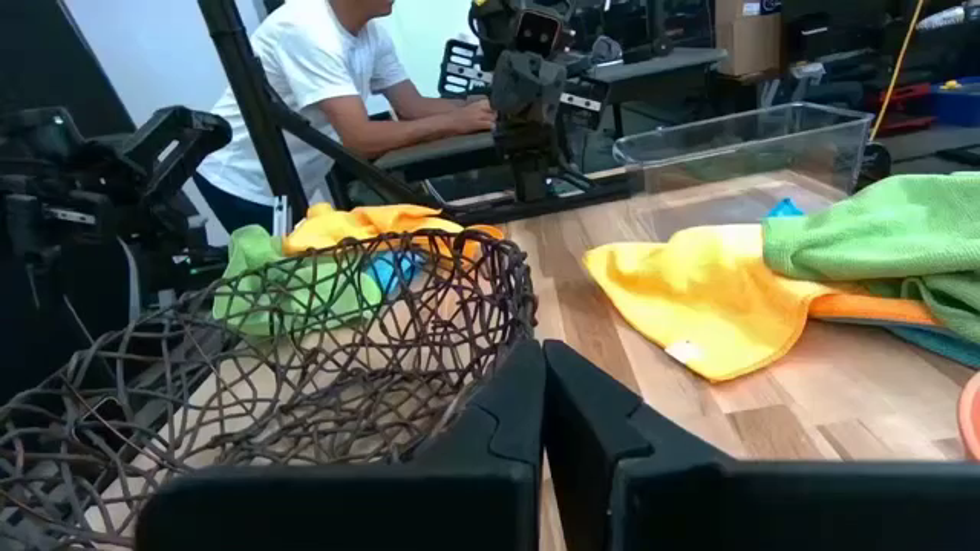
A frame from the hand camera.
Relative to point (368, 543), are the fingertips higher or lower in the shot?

In the shot, the fingertips appear higher than point (368, 543).

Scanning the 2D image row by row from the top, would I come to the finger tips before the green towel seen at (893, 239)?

No.

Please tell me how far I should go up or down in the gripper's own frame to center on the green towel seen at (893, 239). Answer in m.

For the arm to point straight at the green towel seen at (893, 239), its up/down shift in the gripper's frame is 0.037 m down.

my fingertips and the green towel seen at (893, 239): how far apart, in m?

Distance is 0.339 m.

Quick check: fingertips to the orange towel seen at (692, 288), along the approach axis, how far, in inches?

11.9 in in the pointing direction.

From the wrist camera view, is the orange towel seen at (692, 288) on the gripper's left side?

no

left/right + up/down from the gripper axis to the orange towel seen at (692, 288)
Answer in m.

The gripper should go 0.155 m right and 0.104 m down.

